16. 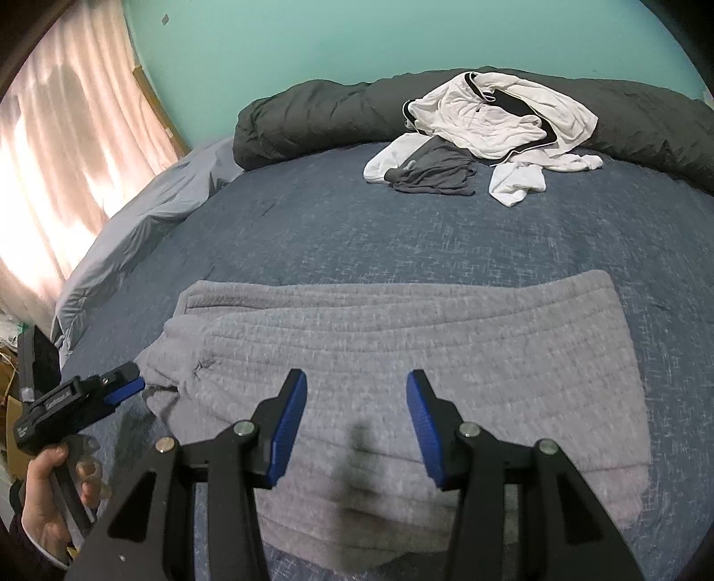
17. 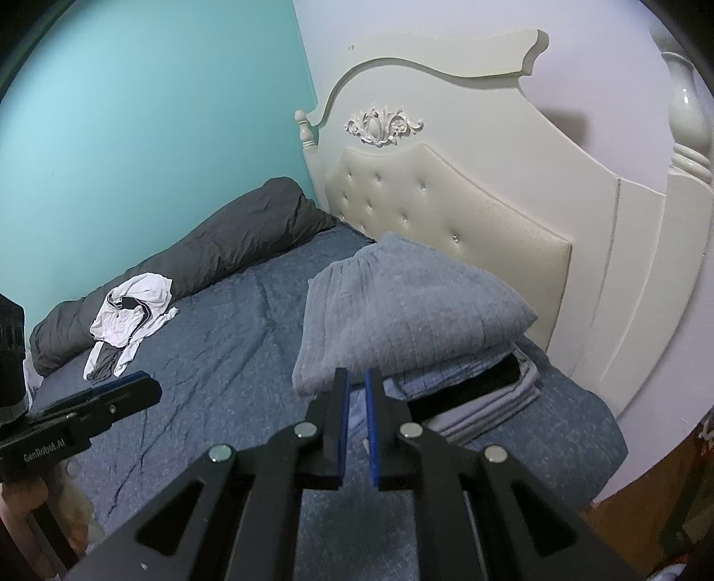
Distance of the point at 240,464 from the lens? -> 2.6 inches
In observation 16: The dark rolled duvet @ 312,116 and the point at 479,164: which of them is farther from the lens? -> the dark rolled duvet @ 312,116
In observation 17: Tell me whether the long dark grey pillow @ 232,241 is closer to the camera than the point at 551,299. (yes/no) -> no
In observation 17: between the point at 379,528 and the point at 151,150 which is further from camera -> the point at 151,150
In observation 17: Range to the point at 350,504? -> 12.4 inches
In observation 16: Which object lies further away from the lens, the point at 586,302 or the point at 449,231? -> the point at 449,231
